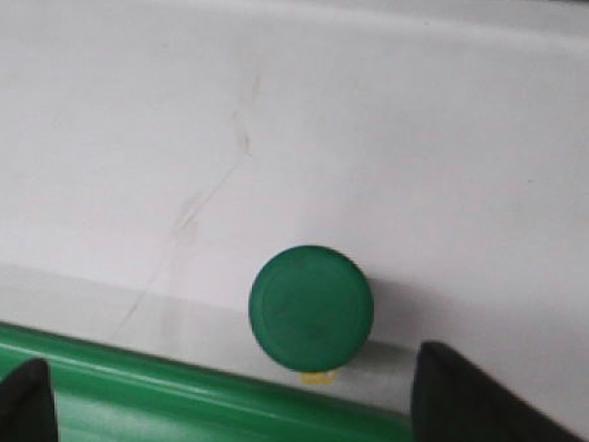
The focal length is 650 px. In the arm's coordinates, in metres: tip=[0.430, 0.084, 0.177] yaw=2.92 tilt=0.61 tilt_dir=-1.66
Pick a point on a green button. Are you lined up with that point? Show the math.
Green button: pixel (312, 296)
Spot straight below the gripper: (272, 392)
Gap right in the picture ≈ 0.015 m
Gap up in the picture ≈ 0.029 m
Picture right, in the arm's axes = (cos(yaw), sin(yaw)) = (cos(2.92), sin(2.92)) = (-0.976, 0.220)
Picture up, in the arm's axes = (-sin(yaw), cos(yaw)) = (-0.220, -0.976)
Move = gap right * picture right + gap up * picture up = 0.015 * (-0.976, 0.220) + 0.029 * (-0.220, -0.976) = (-0.021, -0.025) m
New position = tip + move = (0.430, 0.084) + (-0.021, -0.025) = (0.409, 0.059) m
Length of the move = sqrt((-0.021)^2 + (-0.025)^2) = 0.033 m
Lined up (within 0.02 m)? 0.033 >= 0.02, so no
